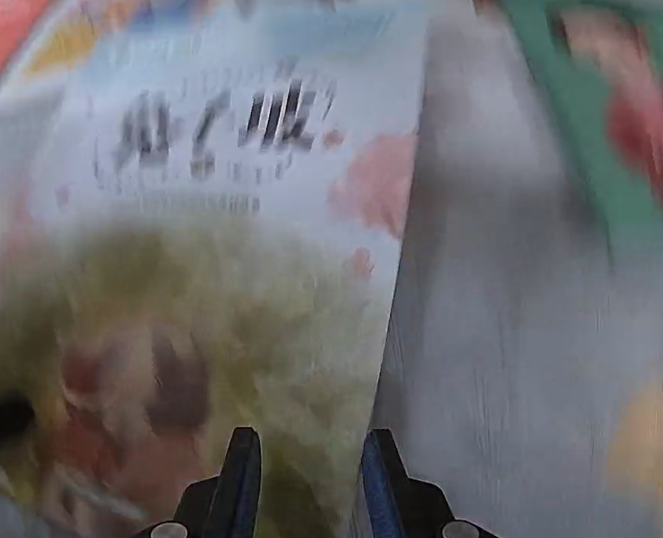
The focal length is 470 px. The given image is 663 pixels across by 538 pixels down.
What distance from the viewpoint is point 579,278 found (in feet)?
0.457

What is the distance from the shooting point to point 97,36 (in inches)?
9.75

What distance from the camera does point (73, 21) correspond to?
0.273m

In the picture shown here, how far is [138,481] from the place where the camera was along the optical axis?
0.126 metres

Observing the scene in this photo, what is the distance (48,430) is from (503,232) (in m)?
0.170

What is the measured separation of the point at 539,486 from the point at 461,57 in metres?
0.158

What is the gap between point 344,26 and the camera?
0.184 metres

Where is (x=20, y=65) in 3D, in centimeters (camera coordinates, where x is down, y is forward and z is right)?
(-15.3, 26.4, -21.7)

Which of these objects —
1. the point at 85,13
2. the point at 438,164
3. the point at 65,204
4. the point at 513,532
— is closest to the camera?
the point at 513,532

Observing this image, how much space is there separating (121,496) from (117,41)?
242 millimetres

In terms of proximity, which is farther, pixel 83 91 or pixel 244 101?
pixel 83 91

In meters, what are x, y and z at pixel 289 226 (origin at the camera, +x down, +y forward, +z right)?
(-0.014, 0.151, -0.013)

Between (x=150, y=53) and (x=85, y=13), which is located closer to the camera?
(x=150, y=53)

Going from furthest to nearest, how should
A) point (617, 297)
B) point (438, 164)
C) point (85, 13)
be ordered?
point (85, 13) > point (438, 164) > point (617, 297)

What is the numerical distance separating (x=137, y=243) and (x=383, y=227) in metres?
0.088

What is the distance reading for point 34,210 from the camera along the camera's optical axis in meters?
0.193

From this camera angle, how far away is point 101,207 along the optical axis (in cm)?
17.8

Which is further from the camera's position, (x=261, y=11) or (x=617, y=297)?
(x=261, y=11)

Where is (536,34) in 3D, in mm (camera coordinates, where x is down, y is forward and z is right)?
(-99, 168, 86)

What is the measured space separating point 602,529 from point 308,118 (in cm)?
16.7

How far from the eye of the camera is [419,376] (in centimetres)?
13.6

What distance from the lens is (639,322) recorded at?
0.426ft

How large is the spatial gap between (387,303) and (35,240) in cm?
15.6
